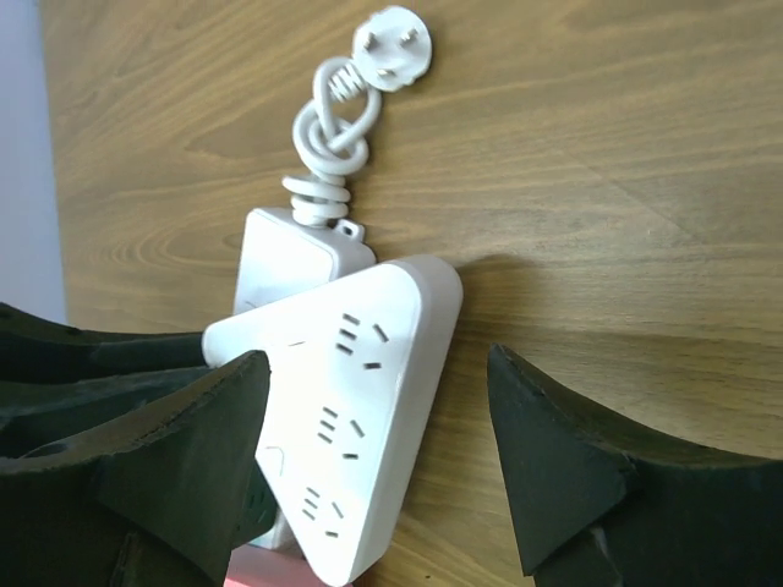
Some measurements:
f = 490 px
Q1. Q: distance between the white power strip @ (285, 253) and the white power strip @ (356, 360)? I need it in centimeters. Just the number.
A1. 9.2

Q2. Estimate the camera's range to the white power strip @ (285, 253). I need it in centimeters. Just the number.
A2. 24.6

